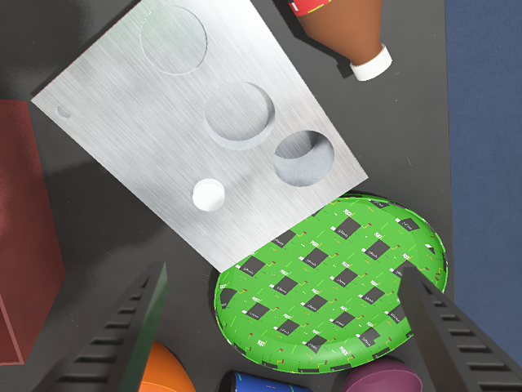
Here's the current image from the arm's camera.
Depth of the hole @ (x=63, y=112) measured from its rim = 0.5 cm
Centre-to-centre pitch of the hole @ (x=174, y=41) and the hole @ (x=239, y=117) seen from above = 6.8 cm
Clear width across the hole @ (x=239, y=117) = 5.3 cm
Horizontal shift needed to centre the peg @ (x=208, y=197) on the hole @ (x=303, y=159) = 8.1 cm
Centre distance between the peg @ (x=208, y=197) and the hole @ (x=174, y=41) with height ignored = 11.6 cm
